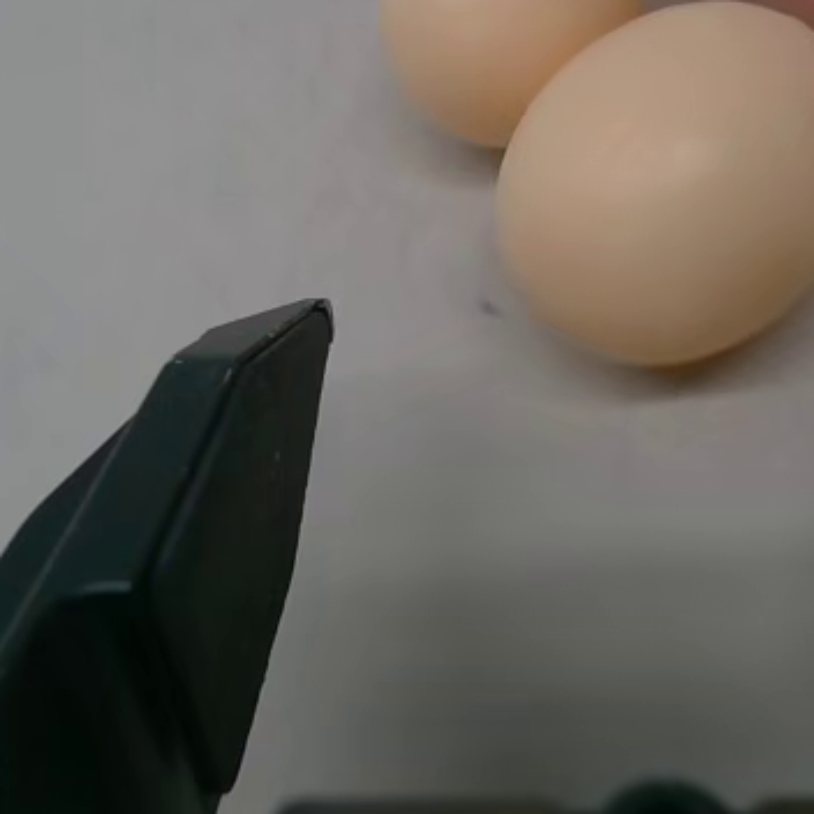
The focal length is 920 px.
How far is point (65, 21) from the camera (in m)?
0.178
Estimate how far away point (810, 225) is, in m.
0.096
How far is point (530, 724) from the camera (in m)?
0.089
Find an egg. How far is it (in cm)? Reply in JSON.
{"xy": [678, 190], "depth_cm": 9.1}
